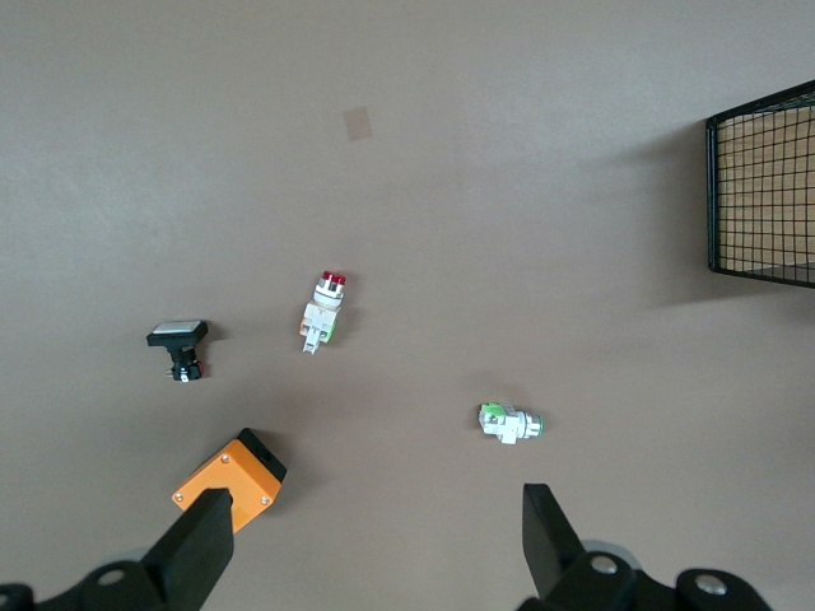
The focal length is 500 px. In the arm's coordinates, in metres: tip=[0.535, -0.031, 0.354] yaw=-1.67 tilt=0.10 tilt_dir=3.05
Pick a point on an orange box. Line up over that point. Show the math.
Orange box: pixel (245, 467)
Where the gripper would land: (401, 304)
Error right in the image: about -0.158 m
Error up in the image: about -0.151 m
Image right, in the arm's axes = (cos(yaw), sin(yaw)) = (cos(-1.67), sin(-1.67)) = (-0.099, -0.995)
Image up, in the arm's axes = (-sin(yaw), cos(yaw)) = (0.995, -0.099)
Move = error right * image right + error up * image up = -0.158 * (-0.099, -0.995) + (-0.151) * (0.995, -0.099) = (-0.135, 0.172) m
New position = tip + move = (0.535, -0.031) + (-0.135, 0.172) = (0.400, 0.141) m
Distance to move = sqrt((-0.135)^2 + 0.172^2) = 0.219 m
Lined up already (within 0.02 m)? 0.219 >= 0.02, so no
